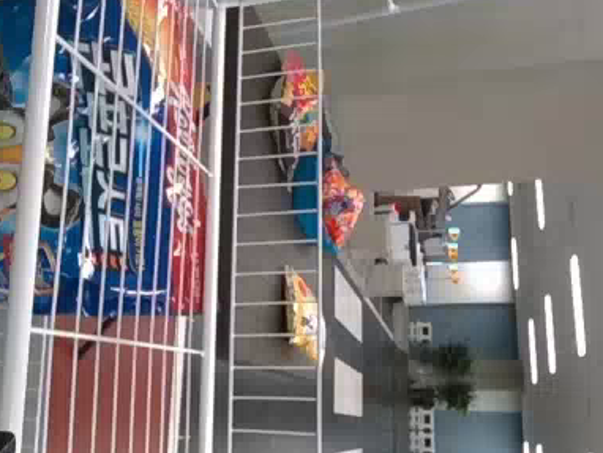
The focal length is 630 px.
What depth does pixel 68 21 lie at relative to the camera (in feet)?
1.558

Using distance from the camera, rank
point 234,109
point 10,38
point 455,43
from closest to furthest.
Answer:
point 10,38
point 234,109
point 455,43

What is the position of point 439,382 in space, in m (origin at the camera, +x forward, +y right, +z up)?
(9.456, 2.088, -2.388)

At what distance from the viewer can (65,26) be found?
47.5cm

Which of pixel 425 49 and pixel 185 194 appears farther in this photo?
pixel 425 49

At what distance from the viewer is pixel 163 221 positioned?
0.517 meters

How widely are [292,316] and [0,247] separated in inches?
38.70

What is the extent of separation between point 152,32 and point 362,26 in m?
1.410

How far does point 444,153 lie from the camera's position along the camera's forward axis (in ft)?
6.888

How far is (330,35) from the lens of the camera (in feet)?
6.056

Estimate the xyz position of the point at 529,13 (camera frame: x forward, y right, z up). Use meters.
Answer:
(1.716, 0.599, 0.562)

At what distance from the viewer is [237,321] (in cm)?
114.4

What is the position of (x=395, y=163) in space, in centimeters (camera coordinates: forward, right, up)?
(217.7, 31.8, 21.4)

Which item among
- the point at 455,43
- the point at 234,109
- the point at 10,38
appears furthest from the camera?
the point at 455,43

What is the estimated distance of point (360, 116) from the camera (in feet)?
6.247

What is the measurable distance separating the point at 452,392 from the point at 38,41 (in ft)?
31.829

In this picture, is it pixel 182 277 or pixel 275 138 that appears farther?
pixel 275 138

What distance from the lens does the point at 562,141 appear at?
2012 millimetres

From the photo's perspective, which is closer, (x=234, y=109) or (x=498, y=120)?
(x=234, y=109)

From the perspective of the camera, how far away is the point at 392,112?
188.4 cm

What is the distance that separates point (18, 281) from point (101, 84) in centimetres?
22.2

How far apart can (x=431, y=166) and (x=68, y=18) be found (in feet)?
5.963

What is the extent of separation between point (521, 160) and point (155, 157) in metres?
1.843
